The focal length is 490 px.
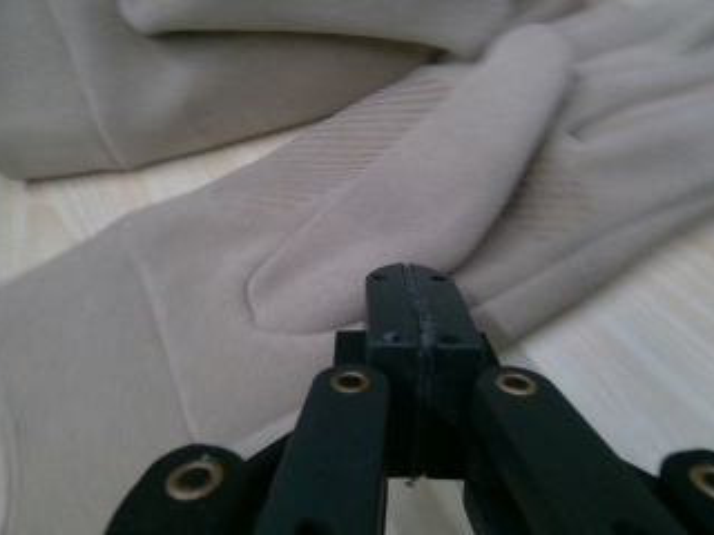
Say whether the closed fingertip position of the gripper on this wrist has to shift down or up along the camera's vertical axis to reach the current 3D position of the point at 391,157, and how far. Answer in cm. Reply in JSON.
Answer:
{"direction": "up", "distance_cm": 3.7}

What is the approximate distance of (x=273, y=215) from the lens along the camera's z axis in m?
0.140

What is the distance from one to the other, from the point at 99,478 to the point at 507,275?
0.101 m

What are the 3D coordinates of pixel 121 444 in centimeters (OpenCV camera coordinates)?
(-5.2, 3.9, 10.6)

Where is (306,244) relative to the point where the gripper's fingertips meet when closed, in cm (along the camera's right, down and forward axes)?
(-2.1, -1.2, 1.1)

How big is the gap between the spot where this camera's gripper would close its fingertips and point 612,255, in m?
0.052

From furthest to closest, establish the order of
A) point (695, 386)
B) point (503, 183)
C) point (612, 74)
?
1. point (612, 74)
2. point (503, 183)
3. point (695, 386)

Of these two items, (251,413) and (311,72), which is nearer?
(251,413)

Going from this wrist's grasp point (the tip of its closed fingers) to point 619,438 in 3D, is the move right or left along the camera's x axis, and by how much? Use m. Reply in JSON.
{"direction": "right", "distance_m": 0.047}

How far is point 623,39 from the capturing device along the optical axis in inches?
6.10

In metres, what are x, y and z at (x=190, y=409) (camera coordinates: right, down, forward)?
(-0.037, 0.031, 0.107)

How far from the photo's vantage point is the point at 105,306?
0.129 m

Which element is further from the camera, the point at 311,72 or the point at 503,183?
the point at 311,72

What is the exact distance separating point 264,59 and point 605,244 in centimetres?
11.9

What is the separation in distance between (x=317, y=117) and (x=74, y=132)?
0.266ft

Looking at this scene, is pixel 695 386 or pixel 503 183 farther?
pixel 503 183

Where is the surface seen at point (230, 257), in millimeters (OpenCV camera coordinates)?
(-34, -3, 132)

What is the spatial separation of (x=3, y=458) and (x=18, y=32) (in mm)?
125

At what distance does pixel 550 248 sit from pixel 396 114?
2.69 inches

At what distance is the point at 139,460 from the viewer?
10.3 centimetres

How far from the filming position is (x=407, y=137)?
0.448 feet

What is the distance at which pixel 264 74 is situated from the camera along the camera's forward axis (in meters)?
0.162

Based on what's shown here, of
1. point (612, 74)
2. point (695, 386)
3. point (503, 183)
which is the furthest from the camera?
point (612, 74)

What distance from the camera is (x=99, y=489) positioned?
101 mm

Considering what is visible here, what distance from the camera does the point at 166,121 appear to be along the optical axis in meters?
0.161

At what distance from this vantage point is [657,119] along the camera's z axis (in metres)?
0.132

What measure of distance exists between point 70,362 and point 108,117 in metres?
0.083
